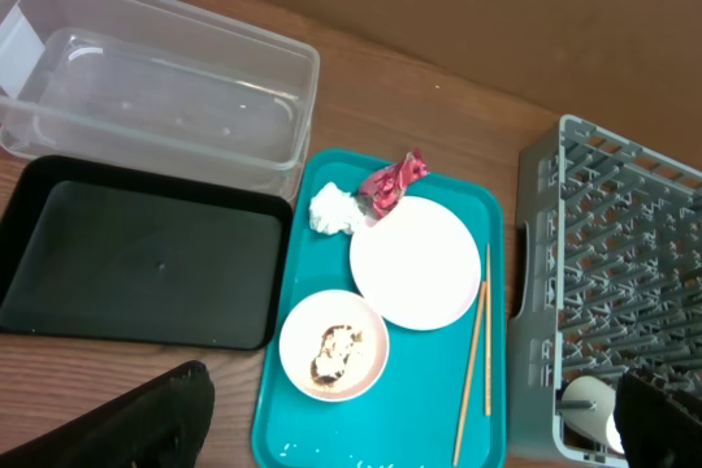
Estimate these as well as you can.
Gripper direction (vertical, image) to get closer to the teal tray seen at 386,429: down.
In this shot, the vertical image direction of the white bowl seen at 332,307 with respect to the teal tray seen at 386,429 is up.
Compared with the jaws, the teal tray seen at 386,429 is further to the left in the image.
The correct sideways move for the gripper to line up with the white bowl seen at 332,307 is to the left.
